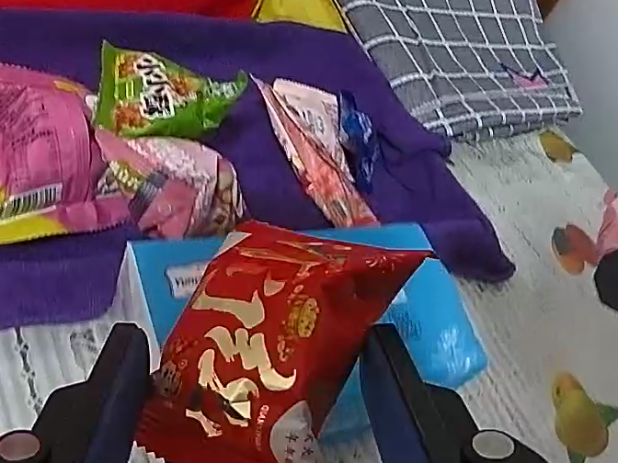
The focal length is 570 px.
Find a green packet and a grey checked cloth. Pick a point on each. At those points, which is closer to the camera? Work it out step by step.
Green packet: at (148, 97), depth ≈ 28.2 cm
Grey checked cloth: at (444, 10), depth ≈ 53.7 cm
Compare the depths: 28.2 < 53.7
Closer: green packet
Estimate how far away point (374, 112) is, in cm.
41.8
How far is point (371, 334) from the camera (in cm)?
11.4
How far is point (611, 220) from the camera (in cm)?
15.5
